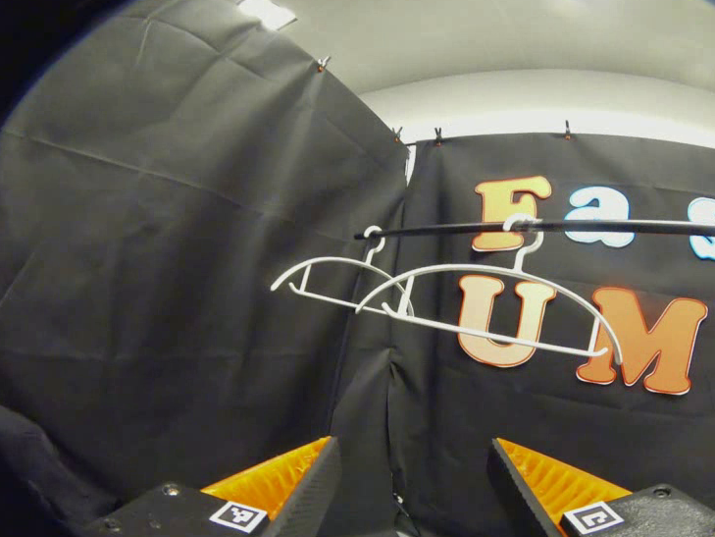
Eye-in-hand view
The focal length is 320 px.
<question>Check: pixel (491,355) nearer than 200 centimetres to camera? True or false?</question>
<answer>True</answer>
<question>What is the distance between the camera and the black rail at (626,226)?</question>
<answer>The scene depth at the black rail at (626,226) is 28.9 centimetres.</answer>
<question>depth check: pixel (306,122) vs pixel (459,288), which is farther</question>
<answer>Between pixel (306,122) and pixel (459,288), the greater distance from the camera belongs to pixel (459,288).</answer>
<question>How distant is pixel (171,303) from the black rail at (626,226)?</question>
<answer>The Euclidean distance from the black rail at (626,226) to pixel (171,303) measures 80.1 centimetres.</answer>
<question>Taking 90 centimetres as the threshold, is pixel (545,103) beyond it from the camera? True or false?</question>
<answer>True</answer>
